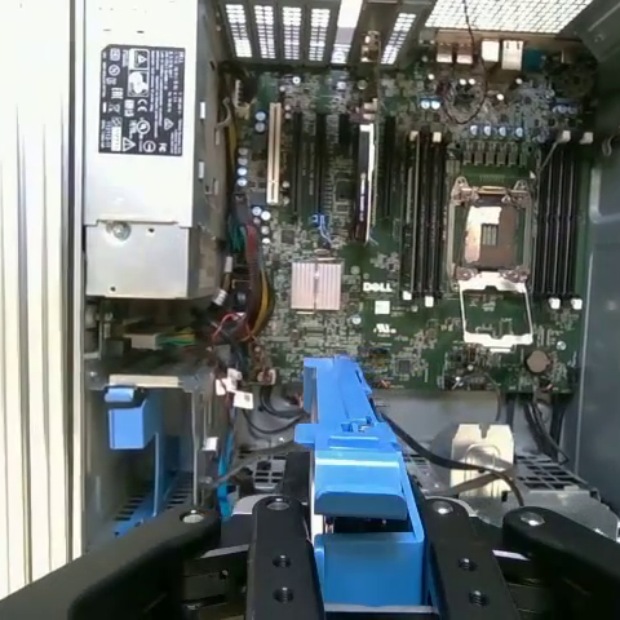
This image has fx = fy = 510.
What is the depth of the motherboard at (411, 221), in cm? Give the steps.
Physical span ≈ 29.6 cm
Opposite edges: (408, 388), (415, 64)
Span in pixels = sqrt((415 - 408)^2 + (388 - 64)^2) = 324 px
Depth = focal length * physical span / span in pixels = 510 * 29.6 / 324 = 46.6 cm
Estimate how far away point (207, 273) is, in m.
0.391
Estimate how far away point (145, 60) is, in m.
0.309
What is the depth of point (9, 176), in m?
0.490
